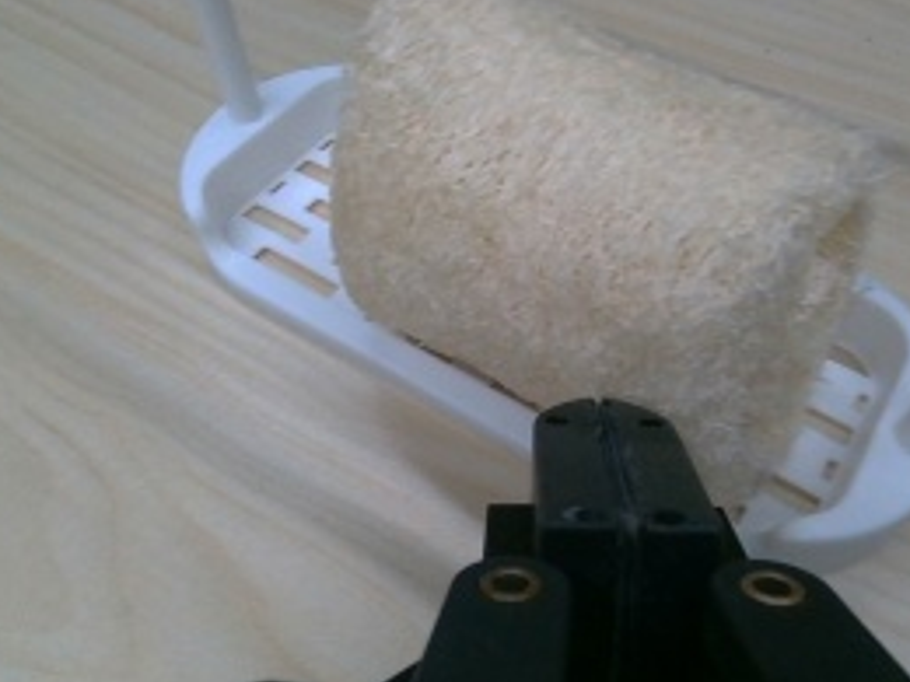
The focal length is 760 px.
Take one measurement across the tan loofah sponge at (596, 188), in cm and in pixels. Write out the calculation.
Physical size ≈ 5.6 cm
Edges: (511, 391), (653, 56)
Apparent size = √((653 - 511)² + (391 - 56)²) = 364 px
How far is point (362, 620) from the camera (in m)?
0.13
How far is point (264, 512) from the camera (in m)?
0.14
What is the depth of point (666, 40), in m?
0.21
